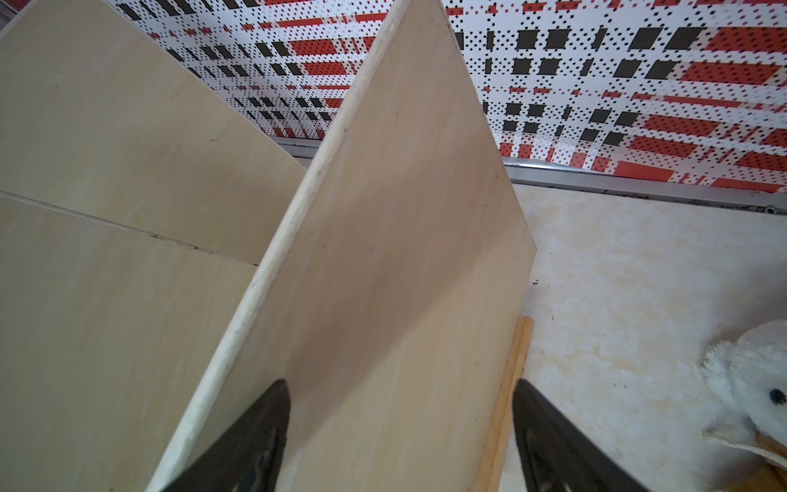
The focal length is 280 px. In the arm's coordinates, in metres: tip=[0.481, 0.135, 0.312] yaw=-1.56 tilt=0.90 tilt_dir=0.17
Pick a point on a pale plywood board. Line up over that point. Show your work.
Pale plywood board: at (378, 311)
Where the gripper would land: (424, 388)
Offset right in the picture ≈ -0.015 m
Offset up in the picture ≈ 0.033 m
Picture right, in the arm's axes = (cos(yaw), sin(yaw)) = (cos(-1.56), sin(-1.56)) = (0.011, -1.000)
Picture up, in the arm's axes = (-sin(yaw), cos(yaw)) = (1.000, 0.011)
Move = offset right × picture right + offset up × picture up = -0.015 × (0.011, -1.000) + 0.033 × (1.000, 0.011) = (0.033, 0.015) m
Target = tip + move = (0.481, 0.135) + (0.033, 0.015) = (0.514, 0.150) m
Length of the move = √(0.033² + 0.015²) = 0.036 m
Lined up before the move (within 0.02 m)? 0.036 ≥ 0.02, so no
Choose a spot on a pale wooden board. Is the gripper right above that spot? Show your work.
Pale wooden board: at (119, 304)
Where the gripper would land: (424, 388)
Offset right in the picture ≈ -0.228 m
Offset up in the picture ≈ 0.050 m
Picture right, in the arm's axes = (cos(yaw), sin(yaw)) = (cos(-1.56), sin(-1.56)) = (0.011, -1.000)
Picture up, in the arm's axes = (-sin(yaw), cos(yaw)) = (1.000, 0.011)
Move = offset right × picture right + offset up × picture up = -0.228 × (0.011, -1.000) + 0.050 × (1.000, 0.011) = (0.047, 0.229) m
Target = tip + move = (0.481, 0.135) + (0.047, 0.229) = (0.528, 0.364) m
Length of the move = √(0.047² + 0.229²) = 0.234 m
Lined up (within 0.02 m)? 0.234 ≥ 0.02, so no
